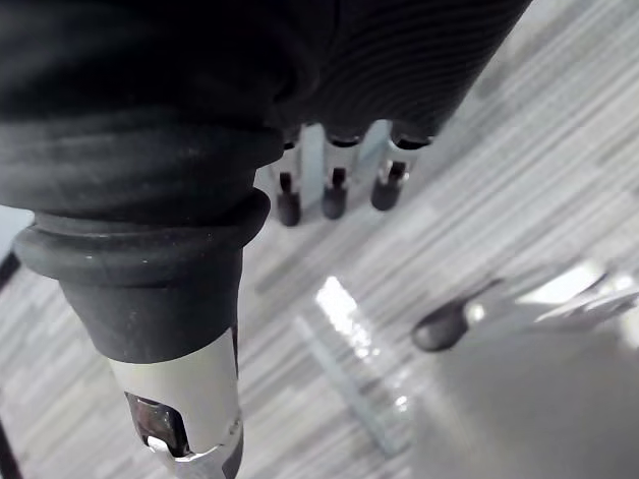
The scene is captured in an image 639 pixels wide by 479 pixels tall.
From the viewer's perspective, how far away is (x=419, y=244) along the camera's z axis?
1.911 ft

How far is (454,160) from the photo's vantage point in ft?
1.927

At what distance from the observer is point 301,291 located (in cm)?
64.5

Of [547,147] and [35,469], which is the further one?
[35,469]

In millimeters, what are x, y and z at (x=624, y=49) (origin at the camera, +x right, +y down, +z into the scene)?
(517, -323, 531)

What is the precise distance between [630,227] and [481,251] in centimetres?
21.9

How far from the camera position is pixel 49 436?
855mm

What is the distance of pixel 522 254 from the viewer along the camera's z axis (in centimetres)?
52.9

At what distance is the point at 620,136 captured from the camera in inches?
20.44

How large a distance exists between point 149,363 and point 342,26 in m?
0.088

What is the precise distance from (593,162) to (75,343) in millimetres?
1275

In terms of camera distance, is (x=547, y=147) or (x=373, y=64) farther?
(x=547, y=147)

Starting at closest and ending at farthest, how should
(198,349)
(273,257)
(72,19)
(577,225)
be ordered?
(72,19)
(198,349)
(577,225)
(273,257)

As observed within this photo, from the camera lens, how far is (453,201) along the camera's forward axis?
0.577 m

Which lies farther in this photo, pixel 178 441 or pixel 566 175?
pixel 566 175

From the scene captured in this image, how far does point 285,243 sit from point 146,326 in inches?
23.80

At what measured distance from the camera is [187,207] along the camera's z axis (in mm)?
62

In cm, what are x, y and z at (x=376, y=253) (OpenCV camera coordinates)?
(11.2, 2.8, 60.4)

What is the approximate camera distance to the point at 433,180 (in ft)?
1.947

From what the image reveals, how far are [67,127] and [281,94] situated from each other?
3.8cm

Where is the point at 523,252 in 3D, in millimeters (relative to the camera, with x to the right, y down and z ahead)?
(344, 23, 529)

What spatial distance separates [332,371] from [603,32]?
781mm

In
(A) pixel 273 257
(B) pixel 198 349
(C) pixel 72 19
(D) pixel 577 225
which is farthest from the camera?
(A) pixel 273 257
